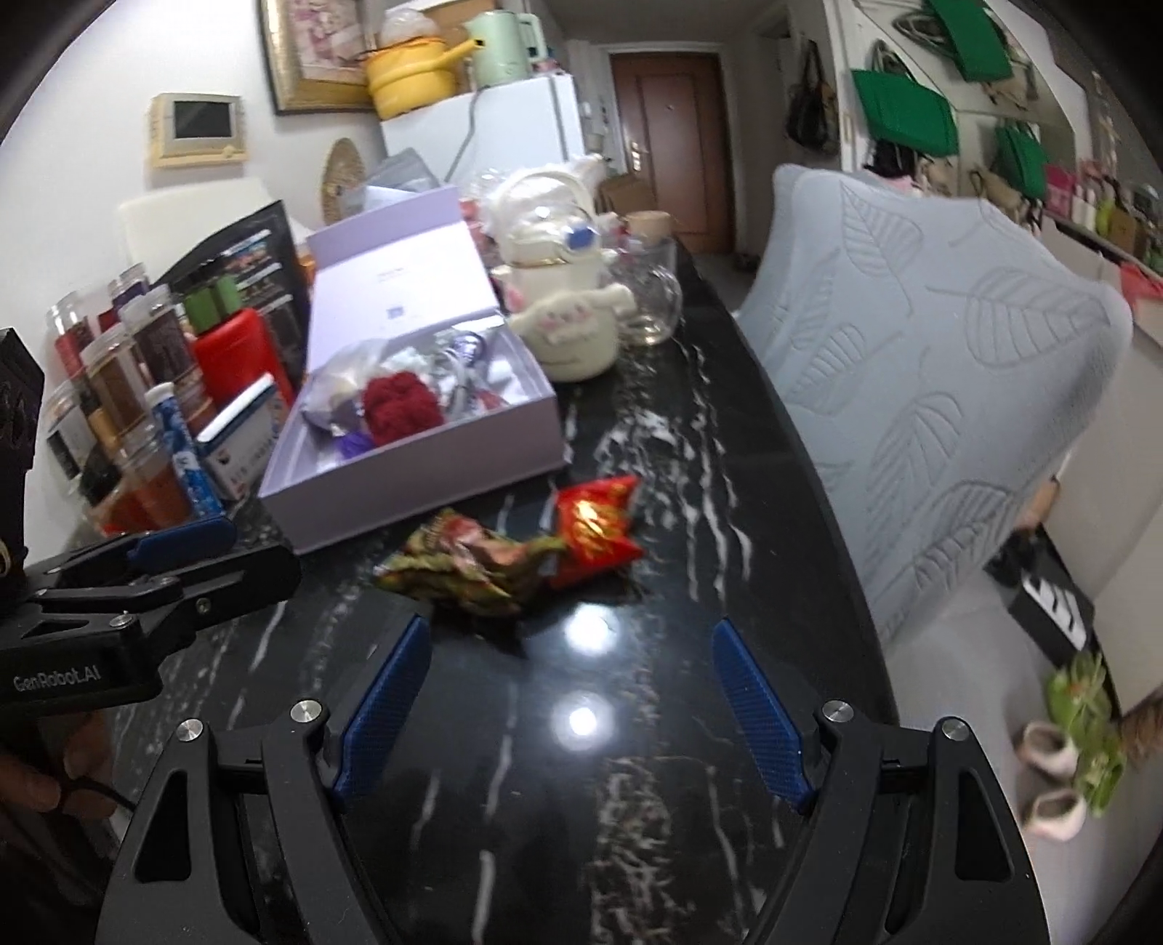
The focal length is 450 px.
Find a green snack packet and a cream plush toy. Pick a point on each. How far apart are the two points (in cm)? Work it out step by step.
Green snack packet: pixel (466, 564), depth ≈ 20.9 cm
Cream plush toy: pixel (564, 320), depth ≈ 34.4 cm
Gap in the image plane ≈ 18.0 cm
Depth gap = 34.4 − 20.9 = 13.5 cm
Total distance = √(gap in the image plane² + depth gap²) = √(18.0² + 13.5²) = 22.5 cm
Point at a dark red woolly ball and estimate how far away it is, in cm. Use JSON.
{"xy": [400, 408], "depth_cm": 31.0}
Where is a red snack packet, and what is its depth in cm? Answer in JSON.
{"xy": [593, 528], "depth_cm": 23.7}
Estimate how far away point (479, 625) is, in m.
0.23
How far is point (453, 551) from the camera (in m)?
0.21
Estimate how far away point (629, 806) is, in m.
0.15
